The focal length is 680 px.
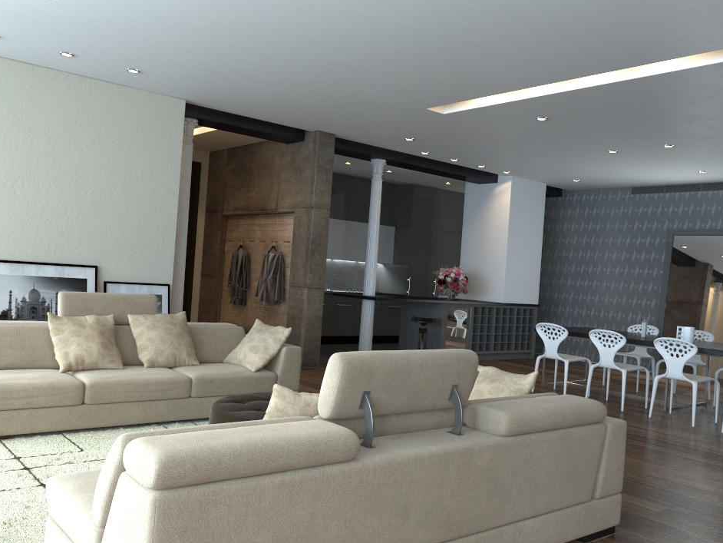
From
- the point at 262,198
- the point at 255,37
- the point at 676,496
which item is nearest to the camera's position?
the point at 676,496

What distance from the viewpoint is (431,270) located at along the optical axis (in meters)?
13.1

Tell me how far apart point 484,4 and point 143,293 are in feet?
15.1

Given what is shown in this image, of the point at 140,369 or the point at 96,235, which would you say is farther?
the point at 96,235

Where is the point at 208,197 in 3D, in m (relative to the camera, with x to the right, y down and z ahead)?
(-2.42, -1.17, 10.72)

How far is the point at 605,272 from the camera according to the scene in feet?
38.1

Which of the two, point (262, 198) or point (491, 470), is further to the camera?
point (262, 198)

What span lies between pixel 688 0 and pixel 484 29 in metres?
1.28

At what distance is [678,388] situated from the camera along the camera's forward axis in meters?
9.27

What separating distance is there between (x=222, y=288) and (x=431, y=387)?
7.92m

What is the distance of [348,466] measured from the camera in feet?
7.73

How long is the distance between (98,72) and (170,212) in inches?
62.0

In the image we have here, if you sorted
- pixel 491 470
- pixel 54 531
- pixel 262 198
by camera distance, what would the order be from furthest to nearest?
1. pixel 262 198
2. pixel 491 470
3. pixel 54 531

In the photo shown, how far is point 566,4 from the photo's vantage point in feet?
13.8

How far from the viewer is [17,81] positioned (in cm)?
631

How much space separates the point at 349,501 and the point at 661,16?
364cm

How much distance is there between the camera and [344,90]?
6550mm

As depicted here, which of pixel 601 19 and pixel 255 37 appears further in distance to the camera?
pixel 255 37

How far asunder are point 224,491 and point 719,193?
10.2m

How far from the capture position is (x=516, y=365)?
34.4ft

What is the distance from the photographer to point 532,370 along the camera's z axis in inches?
396

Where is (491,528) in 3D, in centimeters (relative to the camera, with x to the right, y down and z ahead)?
(55, 108, 287)

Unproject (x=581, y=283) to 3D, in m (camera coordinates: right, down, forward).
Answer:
(3.86, 0.20, 11.96)
